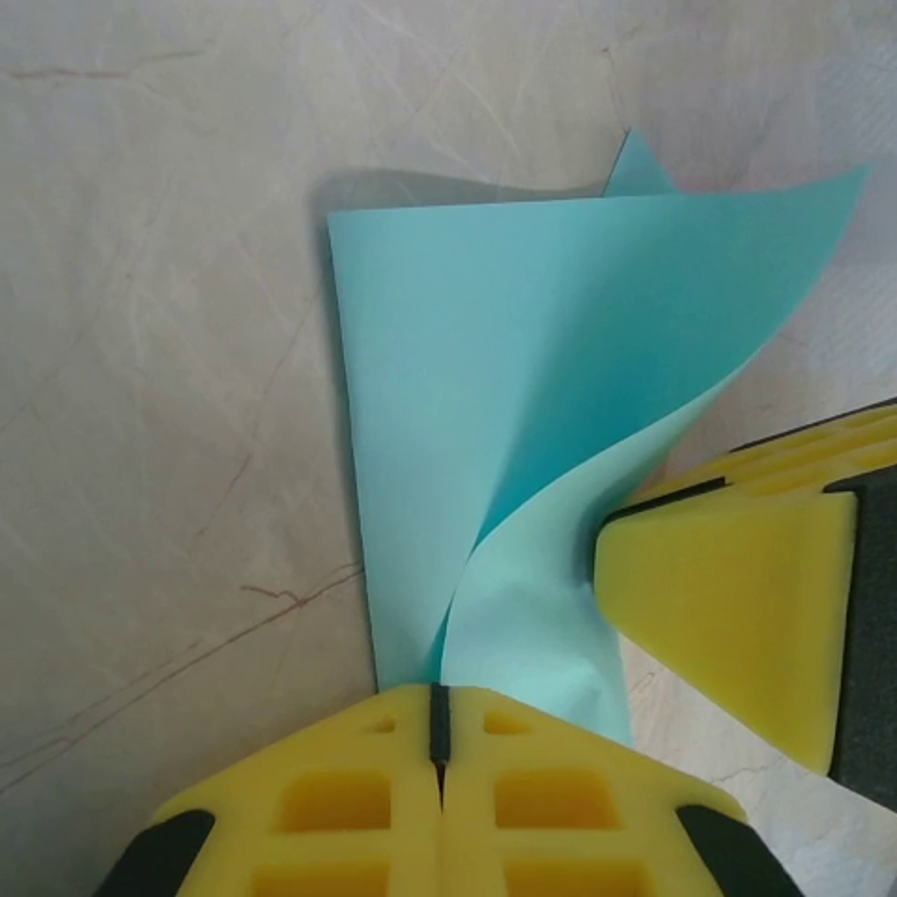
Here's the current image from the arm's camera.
(1) What direction, left or right, puts the gripper in line with the paper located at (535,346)? Answer in JSON.
Solution: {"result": "right"}
